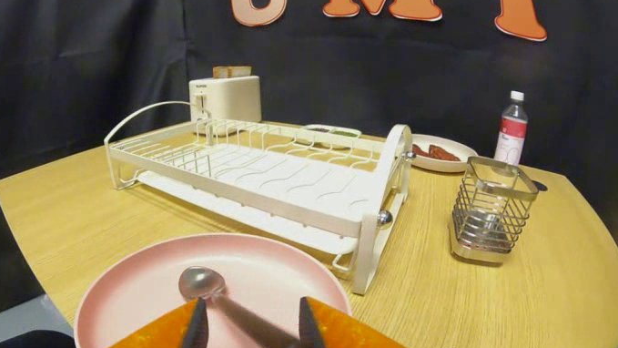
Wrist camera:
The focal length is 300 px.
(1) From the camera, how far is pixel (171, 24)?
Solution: 95.3 centimetres
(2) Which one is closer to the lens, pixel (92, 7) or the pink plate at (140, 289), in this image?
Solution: the pink plate at (140, 289)
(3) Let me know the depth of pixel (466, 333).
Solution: 17.9 centimetres
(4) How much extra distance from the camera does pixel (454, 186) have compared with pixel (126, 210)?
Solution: 12.2 centimetres
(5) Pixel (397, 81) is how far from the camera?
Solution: 75.5 centimetres
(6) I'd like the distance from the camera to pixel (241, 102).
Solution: 71.1 centimetres
